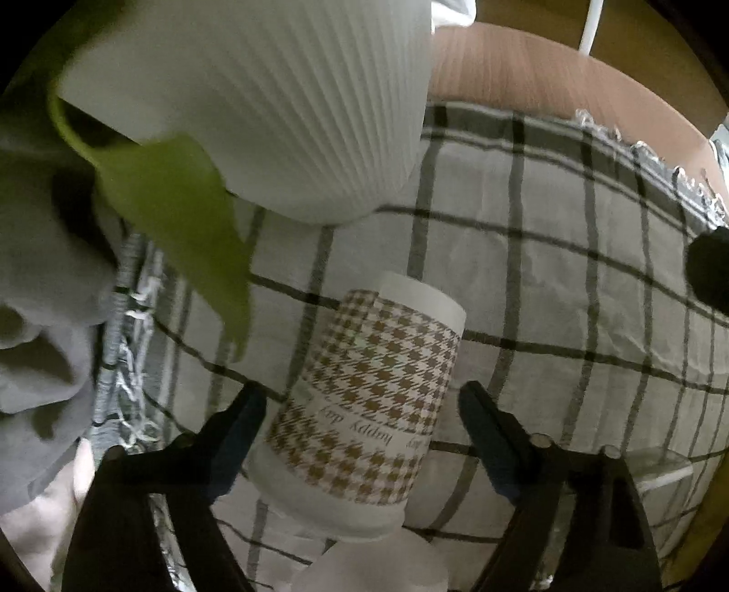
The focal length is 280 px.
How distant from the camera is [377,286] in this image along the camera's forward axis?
0.331 ft

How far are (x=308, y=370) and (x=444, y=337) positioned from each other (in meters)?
0.052

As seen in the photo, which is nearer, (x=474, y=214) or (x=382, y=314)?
(x=382, y=314)

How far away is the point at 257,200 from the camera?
11.9 cm

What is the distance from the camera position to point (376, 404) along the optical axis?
0.086 metres

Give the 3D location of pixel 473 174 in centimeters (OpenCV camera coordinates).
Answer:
(6.7, -8.0, 14.3)

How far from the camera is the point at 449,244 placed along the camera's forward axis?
0.469ft

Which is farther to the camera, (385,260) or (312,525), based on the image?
(385,260)

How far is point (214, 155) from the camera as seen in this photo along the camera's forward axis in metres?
0.068

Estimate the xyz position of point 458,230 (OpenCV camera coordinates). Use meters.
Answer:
(0.053, -0.043, 0.143)

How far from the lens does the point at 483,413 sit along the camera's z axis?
8.7cm

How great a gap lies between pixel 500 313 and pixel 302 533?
0.608ft

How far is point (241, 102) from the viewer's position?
0.049 metres

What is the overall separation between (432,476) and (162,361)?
0.206 metres

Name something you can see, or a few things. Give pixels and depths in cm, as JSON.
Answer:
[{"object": "paper cup", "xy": [365, 410], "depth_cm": 8.5}, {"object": "white ribbed plant pot", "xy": [282, 114], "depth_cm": 6.0}, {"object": "checked cloth", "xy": [570, 296], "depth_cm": 12.3}]

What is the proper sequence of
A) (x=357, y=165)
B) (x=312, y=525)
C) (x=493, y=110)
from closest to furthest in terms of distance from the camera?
(x=312, y=525) → (x=357, y=165) → (x=493, y=110)

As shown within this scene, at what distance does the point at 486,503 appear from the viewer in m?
0.119

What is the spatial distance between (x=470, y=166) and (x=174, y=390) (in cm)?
25.9
